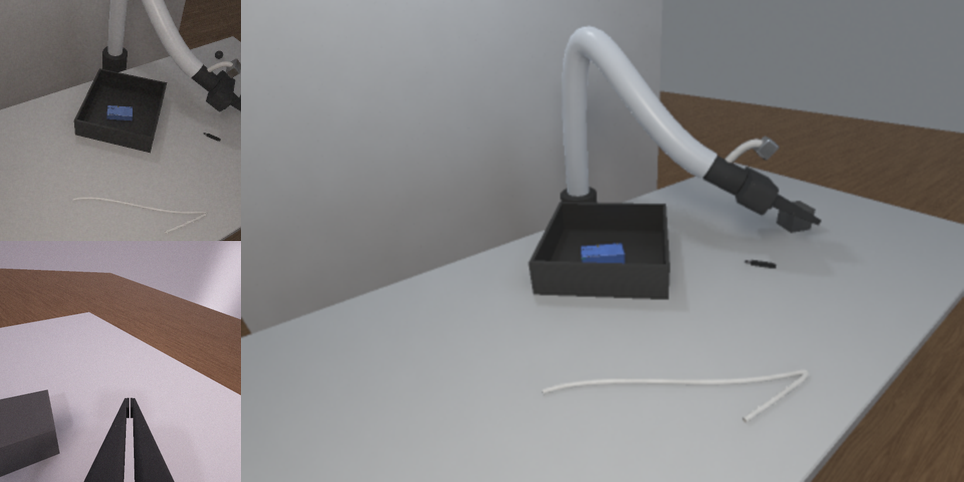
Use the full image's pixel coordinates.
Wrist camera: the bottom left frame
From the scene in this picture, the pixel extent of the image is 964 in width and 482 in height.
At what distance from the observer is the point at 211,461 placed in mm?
164

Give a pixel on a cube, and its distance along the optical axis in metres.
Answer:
(18, 432), 0.120 metres

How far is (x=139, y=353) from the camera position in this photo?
32.5cm

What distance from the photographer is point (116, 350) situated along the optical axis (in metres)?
0.320

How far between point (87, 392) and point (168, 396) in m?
0.123

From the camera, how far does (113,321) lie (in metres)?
2.126

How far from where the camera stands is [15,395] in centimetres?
20.0

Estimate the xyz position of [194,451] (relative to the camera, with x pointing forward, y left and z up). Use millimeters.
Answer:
(171, -86, -104)

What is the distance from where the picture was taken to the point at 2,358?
0.251 meters

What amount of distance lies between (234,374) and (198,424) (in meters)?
1.710

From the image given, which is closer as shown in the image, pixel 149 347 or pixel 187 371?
pixel 187 371

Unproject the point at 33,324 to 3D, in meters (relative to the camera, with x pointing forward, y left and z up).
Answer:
(0.351, 0.187, 0.079)

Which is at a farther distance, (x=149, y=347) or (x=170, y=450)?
(x=149, y=347)

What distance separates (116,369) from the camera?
10.63 inches

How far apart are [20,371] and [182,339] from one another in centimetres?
204.7

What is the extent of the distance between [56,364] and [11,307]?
2.166m

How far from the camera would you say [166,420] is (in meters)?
0.201
